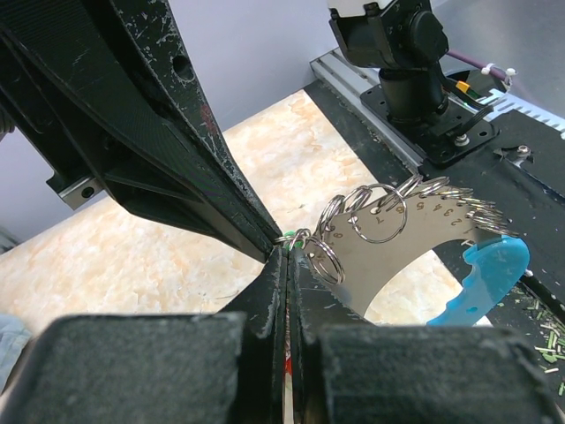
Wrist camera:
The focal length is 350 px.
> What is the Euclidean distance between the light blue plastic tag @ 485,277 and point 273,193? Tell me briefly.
I get 29.8 cm.
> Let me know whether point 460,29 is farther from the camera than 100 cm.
No
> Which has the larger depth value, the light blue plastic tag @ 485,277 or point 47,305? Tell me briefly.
Point 47,305, I'd say.
